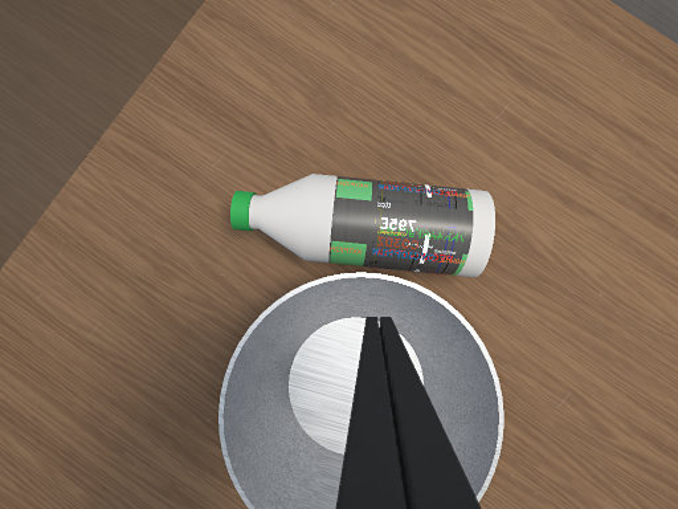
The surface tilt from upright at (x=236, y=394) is 16 deg.
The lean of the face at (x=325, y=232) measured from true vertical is 65 deg.
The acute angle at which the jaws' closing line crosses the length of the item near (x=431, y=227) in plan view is 5 deg.
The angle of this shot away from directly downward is 4 deg.
